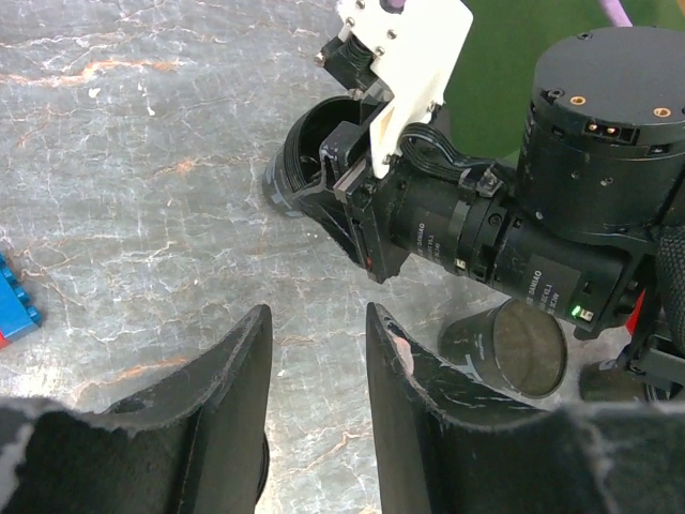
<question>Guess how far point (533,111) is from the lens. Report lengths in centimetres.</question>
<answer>16 centimetres</answer>
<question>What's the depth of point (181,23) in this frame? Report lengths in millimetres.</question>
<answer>436 millimetres</answer>
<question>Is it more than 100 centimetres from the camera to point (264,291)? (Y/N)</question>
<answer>N</answer>
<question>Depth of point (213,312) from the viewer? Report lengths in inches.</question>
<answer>15 inches</answer>
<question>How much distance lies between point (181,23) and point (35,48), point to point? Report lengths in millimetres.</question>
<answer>130 millimetres</answer>
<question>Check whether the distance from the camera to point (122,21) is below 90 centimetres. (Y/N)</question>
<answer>Y</answer>
